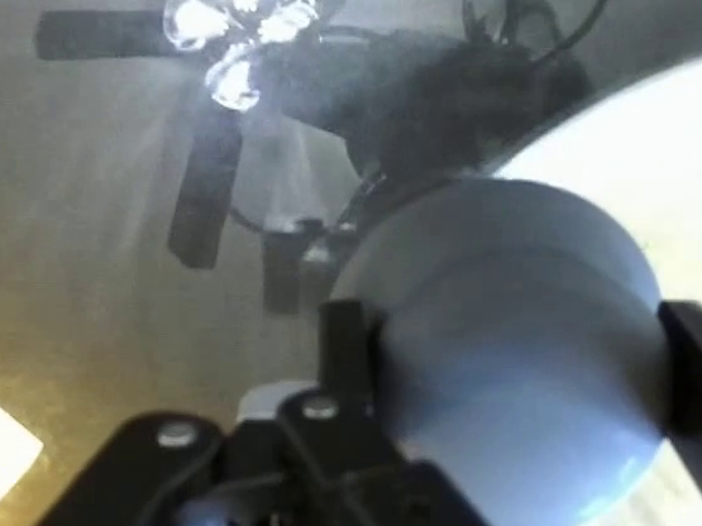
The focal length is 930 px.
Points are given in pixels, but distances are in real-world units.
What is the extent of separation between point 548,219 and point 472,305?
0.024 m

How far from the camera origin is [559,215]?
16.4cm

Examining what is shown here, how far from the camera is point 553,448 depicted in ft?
0.486

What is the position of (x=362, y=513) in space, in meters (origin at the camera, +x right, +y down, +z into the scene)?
(0.001, 0.026, 0.096)

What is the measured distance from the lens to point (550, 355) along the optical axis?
0.147 metres

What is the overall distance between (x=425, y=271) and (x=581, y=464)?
0.132 feet

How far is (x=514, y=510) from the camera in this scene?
152 millimetres

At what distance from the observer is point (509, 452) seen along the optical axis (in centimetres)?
14.9

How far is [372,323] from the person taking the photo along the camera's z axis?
16.0 centimetres

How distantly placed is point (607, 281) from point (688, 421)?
0.086 feet

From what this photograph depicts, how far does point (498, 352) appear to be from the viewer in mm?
147

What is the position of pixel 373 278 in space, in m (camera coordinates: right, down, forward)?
(0.004, 0.003, 0.163)

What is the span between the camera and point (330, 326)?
0.514 feet

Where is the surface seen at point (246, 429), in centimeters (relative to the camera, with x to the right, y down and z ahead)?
(-1.5, 2.3, 13.0)

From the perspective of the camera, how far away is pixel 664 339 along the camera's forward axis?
0.156m
